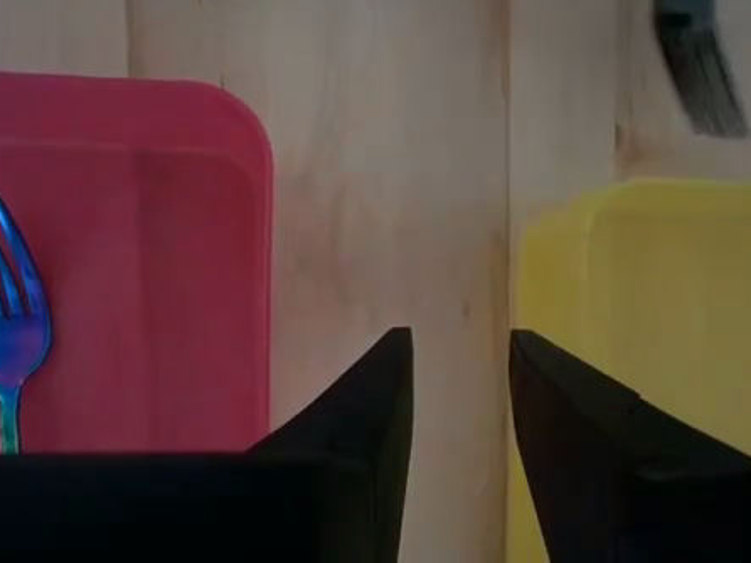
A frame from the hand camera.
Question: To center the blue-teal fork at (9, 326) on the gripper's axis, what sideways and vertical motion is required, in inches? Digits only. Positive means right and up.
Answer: [-6.0, -1.1]

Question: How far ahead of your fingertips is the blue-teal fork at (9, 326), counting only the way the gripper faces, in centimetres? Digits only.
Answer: 6.9

